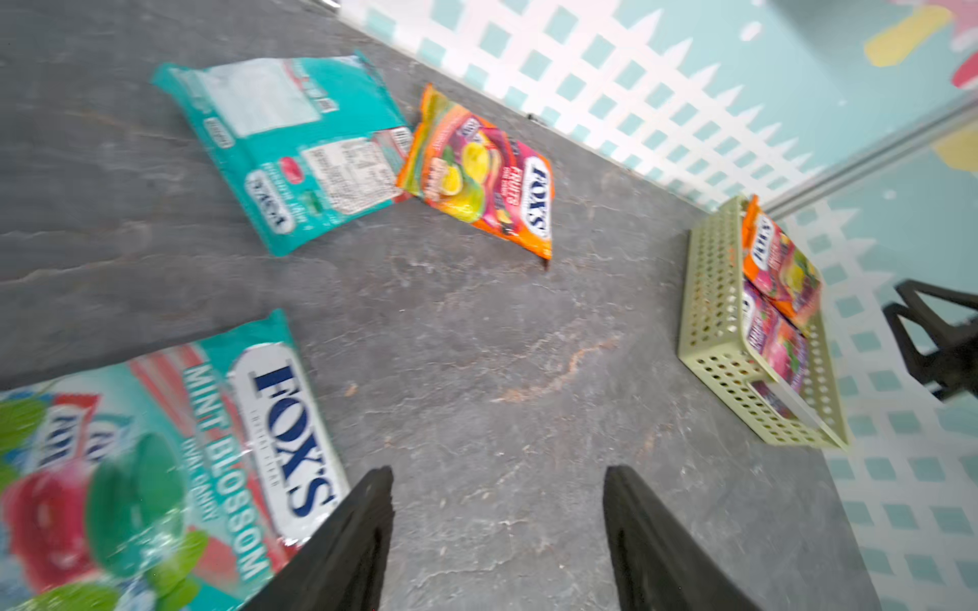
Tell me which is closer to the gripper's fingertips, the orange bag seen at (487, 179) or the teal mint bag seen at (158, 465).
The teal mint bag.
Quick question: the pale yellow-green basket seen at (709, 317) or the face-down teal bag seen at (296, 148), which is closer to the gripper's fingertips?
The face-down teal bag.
